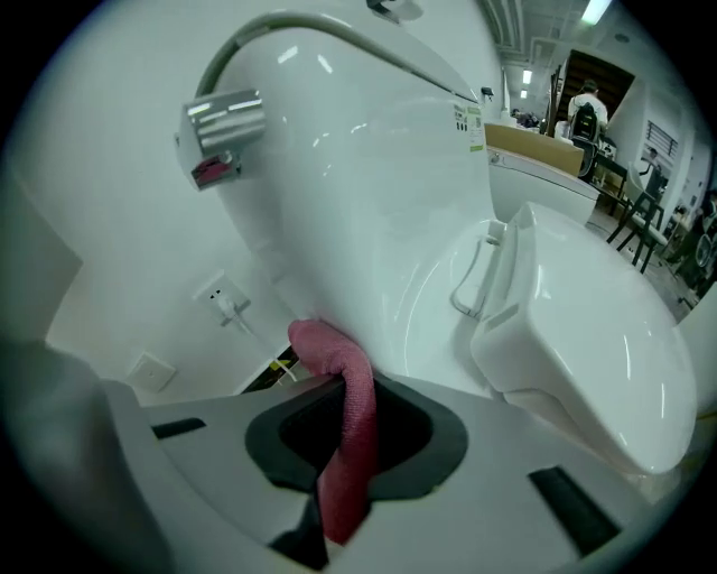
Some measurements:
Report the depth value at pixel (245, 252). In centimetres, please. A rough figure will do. Somewhere near 31 centimetres.
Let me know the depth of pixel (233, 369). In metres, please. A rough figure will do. Close to 0.37 metres.
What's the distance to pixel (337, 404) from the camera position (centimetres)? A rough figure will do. Around 8 centimetres.
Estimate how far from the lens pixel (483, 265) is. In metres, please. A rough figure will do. Estimated at 0.19 metres.
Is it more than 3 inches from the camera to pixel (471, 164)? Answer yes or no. Yes
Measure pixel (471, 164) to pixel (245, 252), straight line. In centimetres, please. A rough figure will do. Roughly 42 centimetres.
